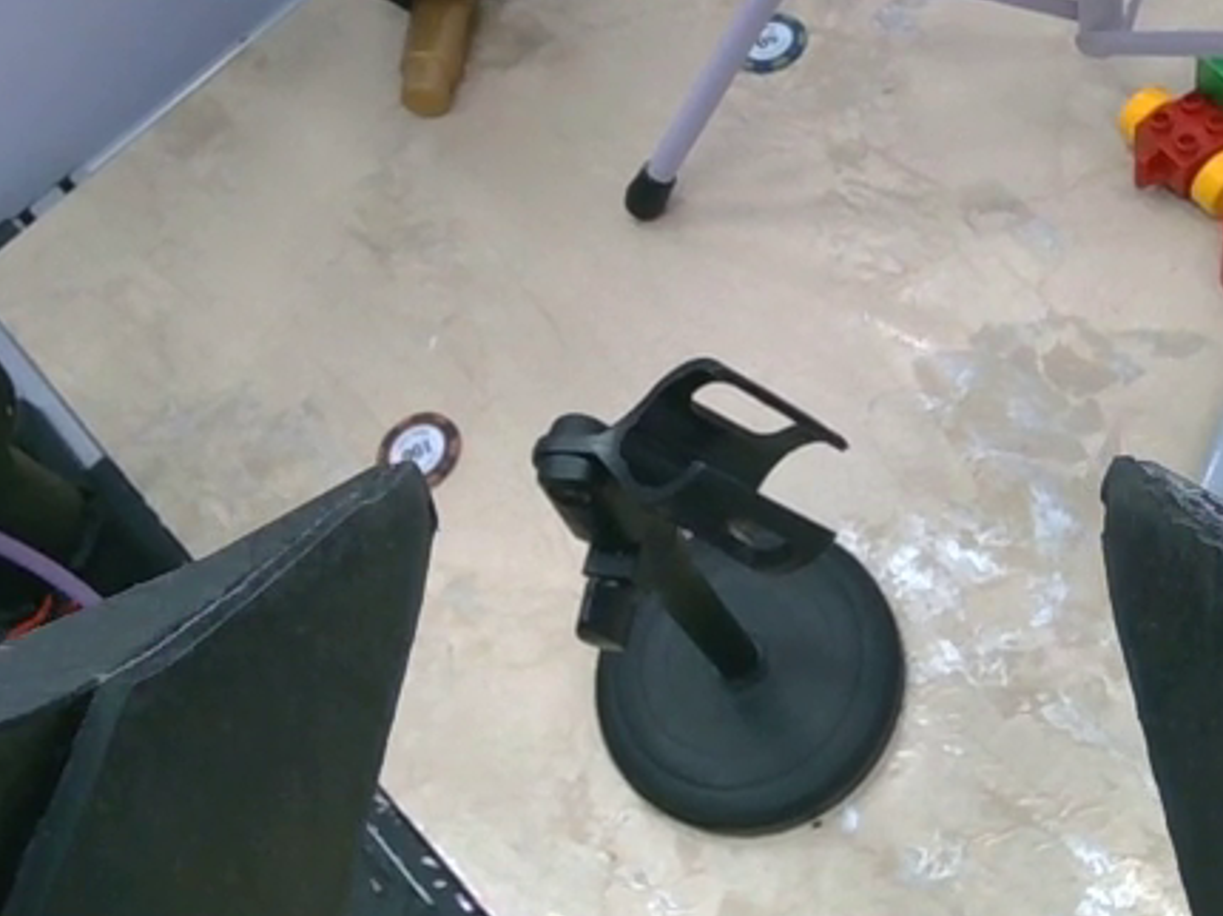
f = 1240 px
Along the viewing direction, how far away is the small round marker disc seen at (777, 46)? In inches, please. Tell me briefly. Close to 25.0 inches.
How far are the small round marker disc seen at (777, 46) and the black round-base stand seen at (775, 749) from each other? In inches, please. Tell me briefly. About 14.1 inches apart.
